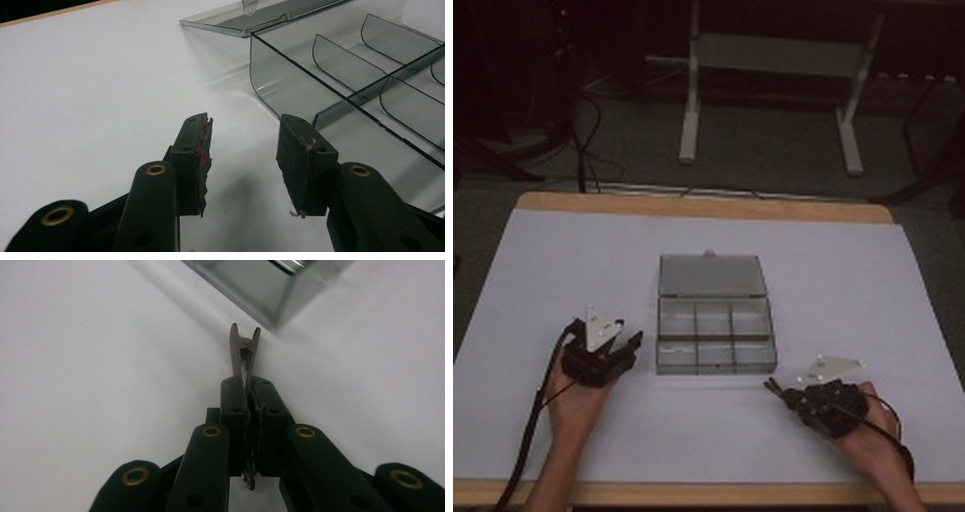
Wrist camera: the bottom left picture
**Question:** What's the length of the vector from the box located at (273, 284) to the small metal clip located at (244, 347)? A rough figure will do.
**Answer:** 3 centimetres

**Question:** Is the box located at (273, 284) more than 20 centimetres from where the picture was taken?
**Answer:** no

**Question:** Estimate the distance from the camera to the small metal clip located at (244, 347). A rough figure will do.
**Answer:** 11 centimetres

